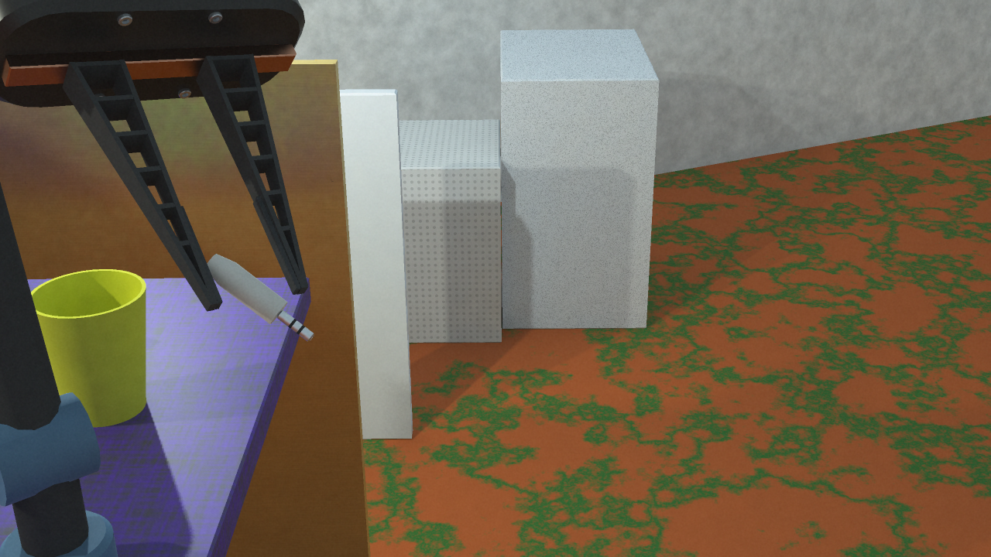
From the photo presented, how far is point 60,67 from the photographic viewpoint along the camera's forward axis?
402 mm

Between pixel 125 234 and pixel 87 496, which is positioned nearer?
pixel 87 496

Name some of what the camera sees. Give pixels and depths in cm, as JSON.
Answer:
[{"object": "plug", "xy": [253, 294], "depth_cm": 38.9}]

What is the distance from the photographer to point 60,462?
69.0 cm

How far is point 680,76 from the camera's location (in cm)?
404.5

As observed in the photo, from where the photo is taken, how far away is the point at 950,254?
349.9 cm

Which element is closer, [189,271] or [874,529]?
[189,271]

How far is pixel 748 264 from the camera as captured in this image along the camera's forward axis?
3.444m

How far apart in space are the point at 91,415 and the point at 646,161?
2.116 meters

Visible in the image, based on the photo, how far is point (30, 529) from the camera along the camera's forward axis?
0.708m

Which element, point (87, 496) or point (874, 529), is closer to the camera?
point (87, 496)

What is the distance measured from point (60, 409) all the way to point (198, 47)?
0.347m

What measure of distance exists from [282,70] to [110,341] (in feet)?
1.608

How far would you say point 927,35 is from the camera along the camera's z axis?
446.5 centimetres

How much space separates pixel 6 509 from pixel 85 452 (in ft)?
0.551

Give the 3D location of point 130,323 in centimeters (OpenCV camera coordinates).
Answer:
(-28.1, 3.5, 89.3)

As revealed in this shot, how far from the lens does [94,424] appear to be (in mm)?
917

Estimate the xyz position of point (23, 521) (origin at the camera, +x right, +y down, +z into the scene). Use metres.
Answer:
(-0.289, 0.149, 0.708)
